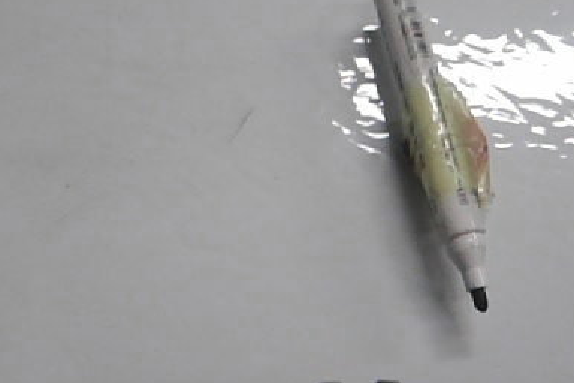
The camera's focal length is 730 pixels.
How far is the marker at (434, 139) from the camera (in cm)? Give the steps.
True size ~ 2.6 cm
Opposite edges: (407, 150), (476, 122)
Size in the image = sqrt((476 - 407)**2 + (150 - 122)**2) = 74 px
Depth = focal length * true size / size in the image = 730 * 2.6 / 74 = 25.6 cm
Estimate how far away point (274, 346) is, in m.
0.25
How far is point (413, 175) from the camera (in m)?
0.27
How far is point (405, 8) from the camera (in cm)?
26.2
